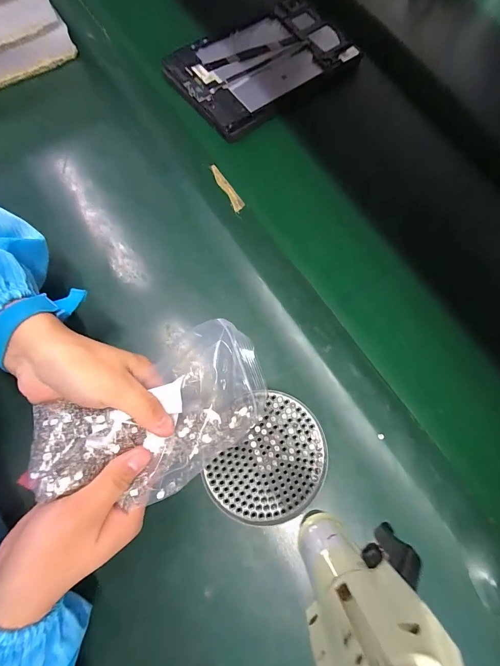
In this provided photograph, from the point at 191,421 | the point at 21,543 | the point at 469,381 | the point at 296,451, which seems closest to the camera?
the point at 21,543

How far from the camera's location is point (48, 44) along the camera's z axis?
1.325 feet

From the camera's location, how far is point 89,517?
20.7 cm

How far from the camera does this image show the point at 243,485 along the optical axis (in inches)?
11.01

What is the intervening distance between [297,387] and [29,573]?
236mm

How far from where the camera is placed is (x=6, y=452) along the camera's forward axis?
0.915 feet

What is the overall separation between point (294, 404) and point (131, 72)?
520 mm

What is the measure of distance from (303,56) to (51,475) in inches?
21.80

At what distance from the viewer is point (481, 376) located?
1.200 feet

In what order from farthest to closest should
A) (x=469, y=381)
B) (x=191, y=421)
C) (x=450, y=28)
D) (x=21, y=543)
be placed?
(x=450, y=28)
(x=469, y=381)
(x=191, y=421)
(x=21, y=543)

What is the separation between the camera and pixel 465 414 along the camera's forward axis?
0.33m

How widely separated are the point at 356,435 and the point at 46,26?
23.09 inches

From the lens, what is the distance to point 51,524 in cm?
20.4

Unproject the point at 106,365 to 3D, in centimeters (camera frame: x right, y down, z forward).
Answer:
(-9.9, 2.3, 22.5)

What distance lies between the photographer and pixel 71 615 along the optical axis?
0.22m

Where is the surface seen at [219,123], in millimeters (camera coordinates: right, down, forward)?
(-35, -260, 393)

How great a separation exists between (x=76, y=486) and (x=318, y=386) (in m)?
0.22

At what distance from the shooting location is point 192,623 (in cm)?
26.4

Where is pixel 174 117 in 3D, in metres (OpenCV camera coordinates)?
(-0.099, -0.291, 0.433)

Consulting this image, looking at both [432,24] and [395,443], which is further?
[432,24]

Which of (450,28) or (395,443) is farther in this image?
(450,28)

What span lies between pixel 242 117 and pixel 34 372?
1.222ft

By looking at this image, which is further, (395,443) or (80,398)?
(395,443)
